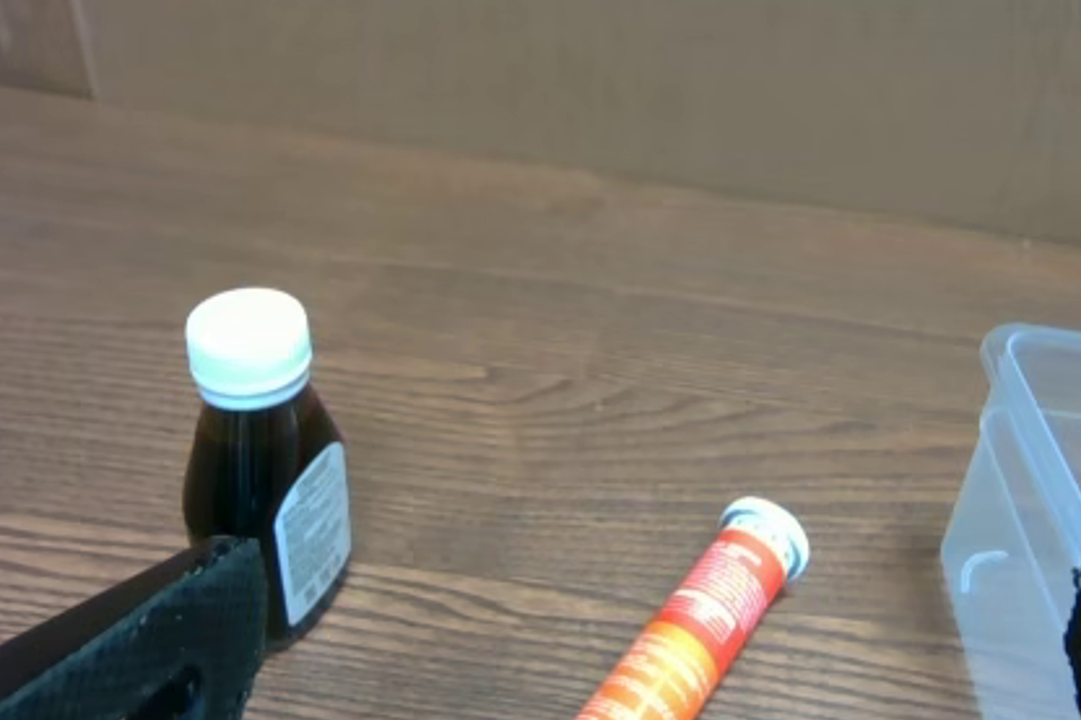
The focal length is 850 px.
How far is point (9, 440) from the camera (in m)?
0.318
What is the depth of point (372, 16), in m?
0.571
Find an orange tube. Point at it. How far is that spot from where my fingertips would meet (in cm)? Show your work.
Where the fingertips would meet: pixel (657, 588), depth ≈ 9.5 cm
Orange tube: pixel (689, 638), depth ≈ 25.0 cm
Ahead = object depth − fingertip depth = 25.0 − 9.5 = 15.5 cm
Right of the fingertips ≈ 0.8 cm
Down from the fingertips ≈ 7.0 cm
Straight-line distance = √(ahead² + right² + down²) = √(15.5² + 0.8² + 7.0²) = 17.0 cm
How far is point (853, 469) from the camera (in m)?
0.372
